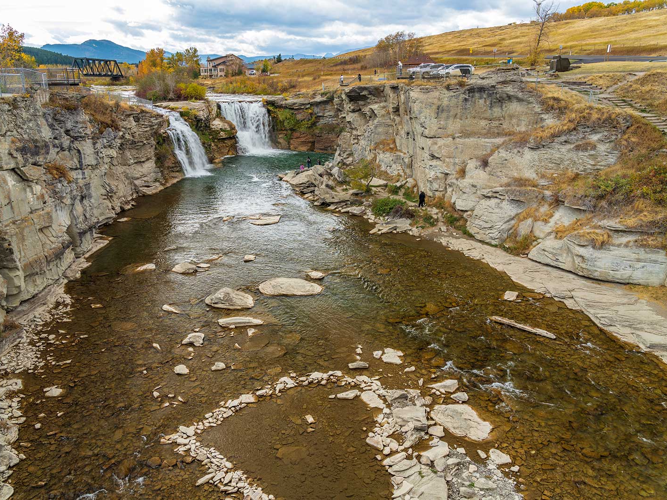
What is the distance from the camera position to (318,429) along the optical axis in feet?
39.9

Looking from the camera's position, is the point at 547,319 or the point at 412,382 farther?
the point at 547,319

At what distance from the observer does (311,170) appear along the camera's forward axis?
133 feet

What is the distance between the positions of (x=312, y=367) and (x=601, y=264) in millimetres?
14695

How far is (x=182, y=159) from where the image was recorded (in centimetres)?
4348

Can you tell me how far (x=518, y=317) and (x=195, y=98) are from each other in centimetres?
5425

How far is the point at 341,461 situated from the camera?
11.2 metres

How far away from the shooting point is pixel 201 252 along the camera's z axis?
2481 centimetres

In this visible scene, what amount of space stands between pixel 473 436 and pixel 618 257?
41.7 ft

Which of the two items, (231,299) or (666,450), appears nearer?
(666,450)

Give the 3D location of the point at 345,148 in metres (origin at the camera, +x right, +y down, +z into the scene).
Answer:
(1.43, -12.75, 50.42)

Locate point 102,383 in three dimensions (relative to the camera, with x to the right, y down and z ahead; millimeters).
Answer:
(-8119, 4691, 13699)

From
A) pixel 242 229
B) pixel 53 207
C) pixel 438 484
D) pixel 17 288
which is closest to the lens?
pixel 438 484

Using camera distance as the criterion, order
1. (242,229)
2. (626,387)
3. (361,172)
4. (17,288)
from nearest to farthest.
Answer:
(626,387)
(17,288)
(242,229)
(361,172)

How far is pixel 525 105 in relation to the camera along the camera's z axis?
26523 mm

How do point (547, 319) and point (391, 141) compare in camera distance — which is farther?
point (391, 141)

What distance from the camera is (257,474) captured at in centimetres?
1068

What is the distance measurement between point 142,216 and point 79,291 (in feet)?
40.9

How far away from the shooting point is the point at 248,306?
1889cm

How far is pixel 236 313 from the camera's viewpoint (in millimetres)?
18295

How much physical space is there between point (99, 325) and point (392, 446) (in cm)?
1335

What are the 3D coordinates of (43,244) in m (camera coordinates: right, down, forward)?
(-14.32, -0.27, 19.11)

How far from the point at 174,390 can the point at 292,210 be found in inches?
836
